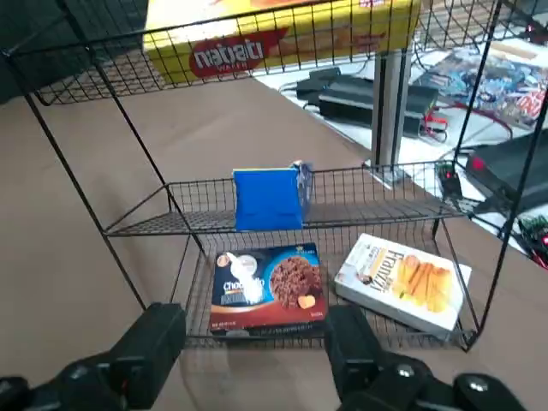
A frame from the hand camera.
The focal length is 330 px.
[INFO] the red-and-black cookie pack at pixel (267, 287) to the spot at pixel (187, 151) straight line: 19.3 inches
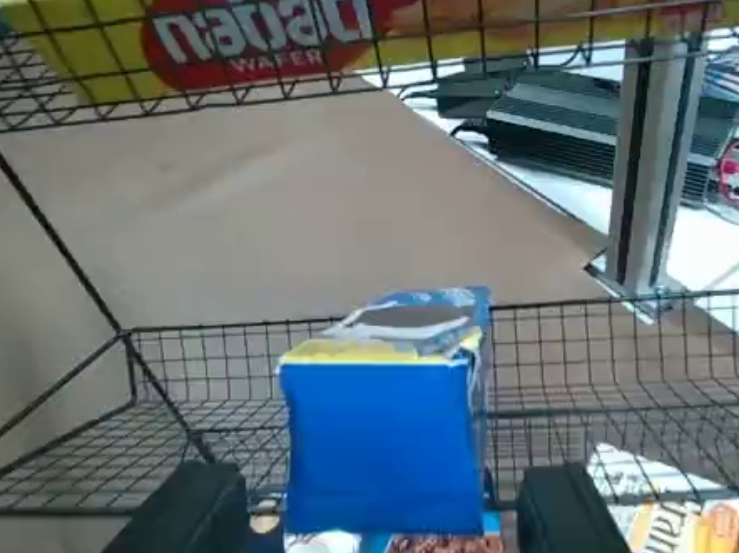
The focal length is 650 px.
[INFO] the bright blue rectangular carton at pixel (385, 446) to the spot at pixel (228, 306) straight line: 18.7 inches
